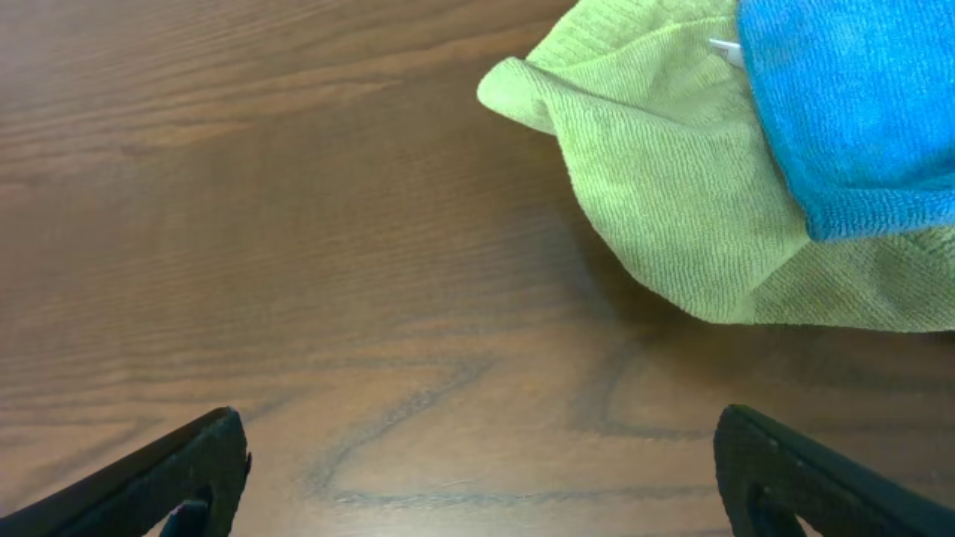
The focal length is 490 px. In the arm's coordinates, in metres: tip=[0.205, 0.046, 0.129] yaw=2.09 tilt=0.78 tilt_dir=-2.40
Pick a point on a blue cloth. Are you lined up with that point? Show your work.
Blue cloth: pixel (851, 58)
Spot straight below the gripper: (539, 436)
Error right in the image ≈ 0.135 m
Error up in the image ≈ 0.144 m
Image right, in the arm's axes = (cos(yaw), sin(yaw)) = (cos(2.09), sin(2.09)) = (-0.496, 0.868)
Image up, in the arm's axes = (-sin(yaw), cos(yaw)) = (-0.868, -0.496)
Move = error right × image right + error up × image up = 0.135 × (-0.496, 0.868) + 0.144 × (-0.868, -0.496) = (-0.192, 0.046) m
Target = tip + move = (0.205, 0.046) + (-0.192, 0.046) = (0.013, 0.092) m
Distance to move = √((-0.192)² + 0.046²) = 0.197 m
Lined up (within 0.02 m)? 0.197 ≥ 0.02, so no
